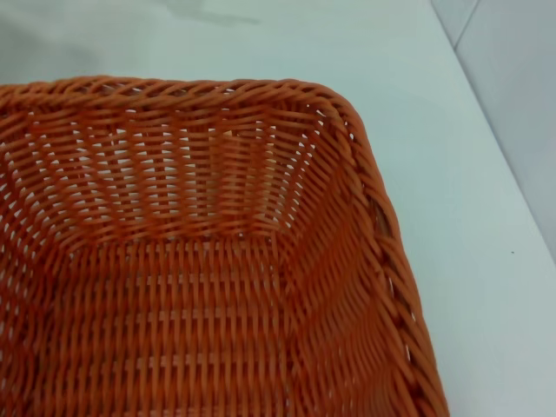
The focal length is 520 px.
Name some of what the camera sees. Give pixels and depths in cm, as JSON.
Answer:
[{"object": "orange basket", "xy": [217, 286], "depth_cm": 34.7}]

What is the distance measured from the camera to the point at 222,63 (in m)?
0.532

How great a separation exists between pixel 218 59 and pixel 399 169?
21.8 cm

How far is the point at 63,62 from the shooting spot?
0.510 meters

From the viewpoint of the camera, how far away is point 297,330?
32.7 cm

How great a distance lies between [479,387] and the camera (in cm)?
34.1

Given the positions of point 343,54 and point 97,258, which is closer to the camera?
point 97,258

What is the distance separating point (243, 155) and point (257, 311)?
99 mm

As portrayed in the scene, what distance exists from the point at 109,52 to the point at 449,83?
1.121ft

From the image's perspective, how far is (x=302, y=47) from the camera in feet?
1.838

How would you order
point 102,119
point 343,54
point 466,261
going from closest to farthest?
point 102,119 → point 466,261 → point 343,54

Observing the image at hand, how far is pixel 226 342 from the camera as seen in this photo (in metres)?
0.323

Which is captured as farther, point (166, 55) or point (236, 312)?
point (166, 55)

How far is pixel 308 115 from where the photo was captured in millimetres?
306

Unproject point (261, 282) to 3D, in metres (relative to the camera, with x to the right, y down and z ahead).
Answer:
(-0.015, 0.049, 0.353)

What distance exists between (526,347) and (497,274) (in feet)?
0.193

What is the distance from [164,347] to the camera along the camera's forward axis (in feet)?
1.046

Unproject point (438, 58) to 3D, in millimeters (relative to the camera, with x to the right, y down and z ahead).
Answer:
(164, -161, 563)
